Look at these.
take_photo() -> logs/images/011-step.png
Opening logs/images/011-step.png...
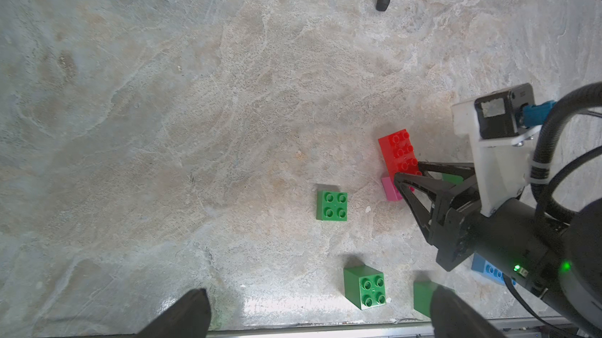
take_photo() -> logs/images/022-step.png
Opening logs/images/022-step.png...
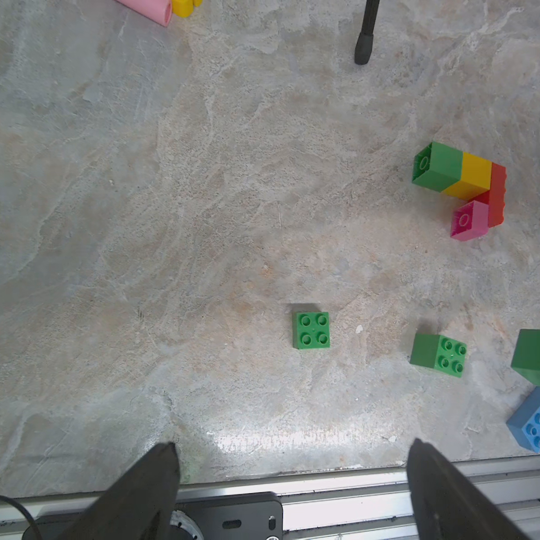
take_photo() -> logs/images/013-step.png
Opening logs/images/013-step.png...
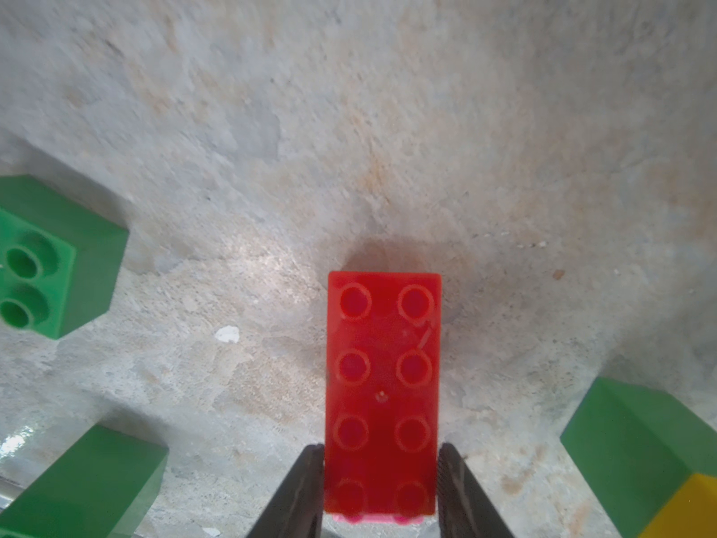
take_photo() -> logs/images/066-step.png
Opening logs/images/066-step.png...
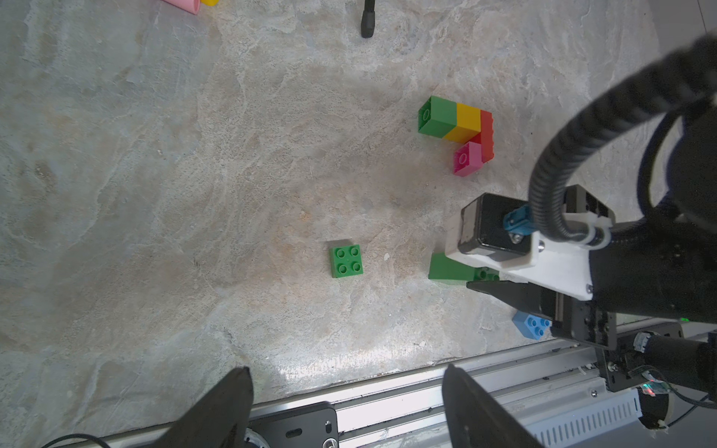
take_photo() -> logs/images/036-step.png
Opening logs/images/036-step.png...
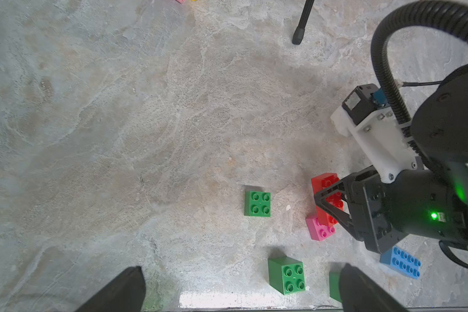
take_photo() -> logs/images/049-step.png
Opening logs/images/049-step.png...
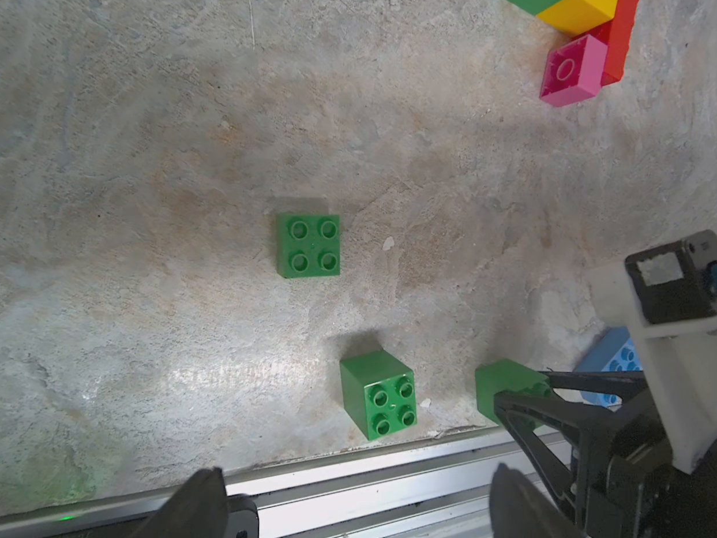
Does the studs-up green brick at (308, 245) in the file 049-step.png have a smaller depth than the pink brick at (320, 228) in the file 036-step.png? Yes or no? yes
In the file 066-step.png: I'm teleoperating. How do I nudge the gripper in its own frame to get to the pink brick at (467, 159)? right: 15.9 centimetres, up: 2.3 centimetres, forward: 27.5 centimetres
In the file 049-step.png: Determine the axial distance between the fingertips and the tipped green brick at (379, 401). 9.6 centimetres
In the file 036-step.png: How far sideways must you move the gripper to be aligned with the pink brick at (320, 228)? right: 11.6 centimetres
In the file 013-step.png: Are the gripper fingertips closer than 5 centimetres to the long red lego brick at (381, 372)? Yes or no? yes
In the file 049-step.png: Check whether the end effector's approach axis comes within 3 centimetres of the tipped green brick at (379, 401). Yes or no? no
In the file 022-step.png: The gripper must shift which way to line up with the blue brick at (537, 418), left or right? right
